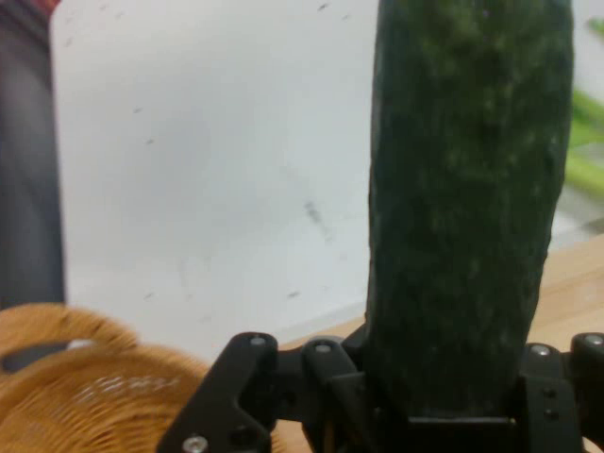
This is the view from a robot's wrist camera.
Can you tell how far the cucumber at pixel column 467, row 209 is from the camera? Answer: Approximately 10.0cm
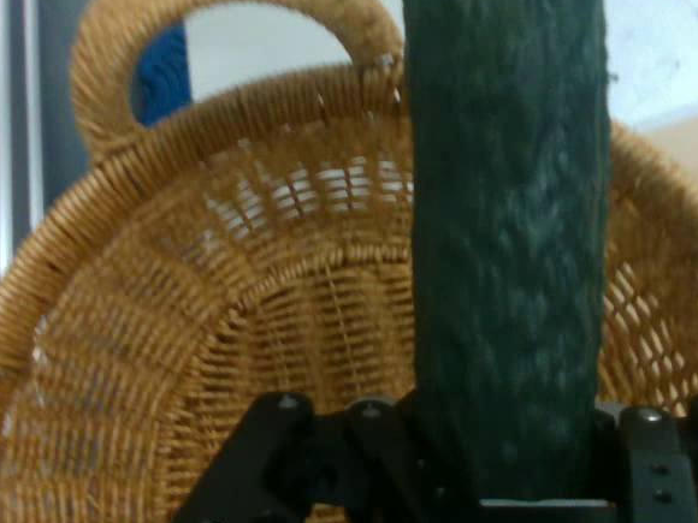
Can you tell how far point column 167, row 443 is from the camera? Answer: Approximately 29.5cm
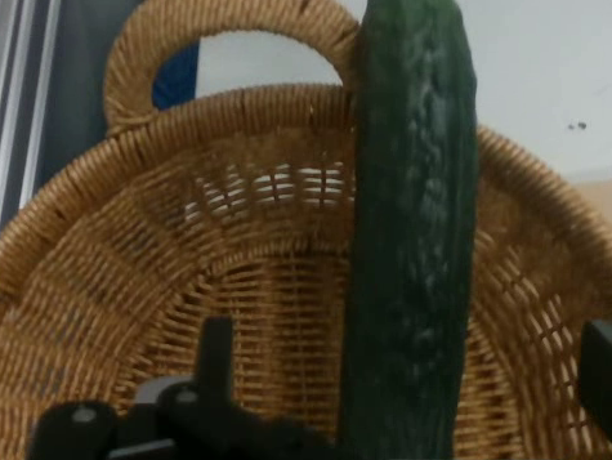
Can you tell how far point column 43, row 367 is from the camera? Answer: Approximately 33.0cm
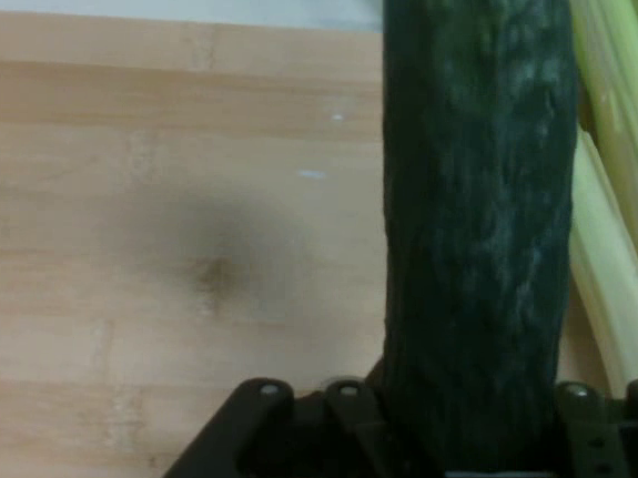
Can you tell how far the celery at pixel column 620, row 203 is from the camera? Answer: Approximately 21.9cm
